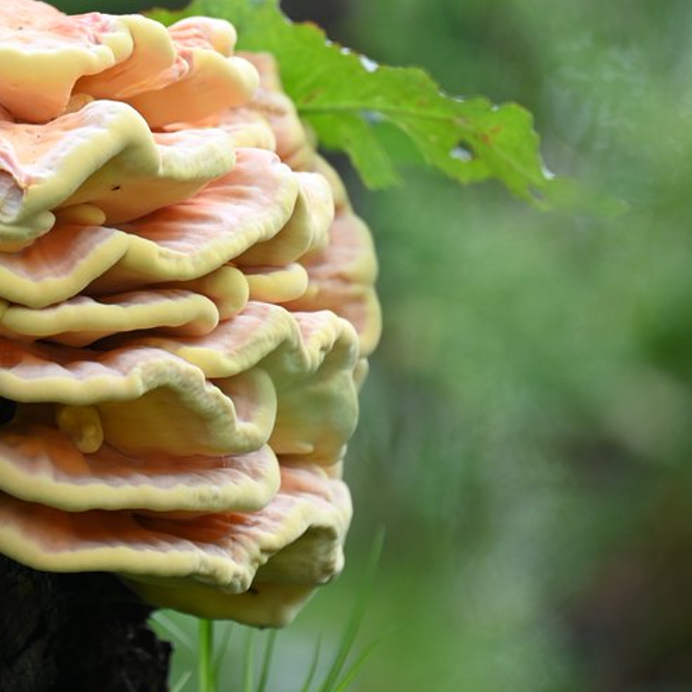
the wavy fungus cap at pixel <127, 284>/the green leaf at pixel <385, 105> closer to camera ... The wavy fungus cap
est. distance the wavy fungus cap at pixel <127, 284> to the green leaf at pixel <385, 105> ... 0.194 m
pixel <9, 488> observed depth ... 0.667 m
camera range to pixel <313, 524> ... 0.720 m
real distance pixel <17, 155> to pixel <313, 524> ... 0.152 m
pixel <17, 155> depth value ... 0.668 m
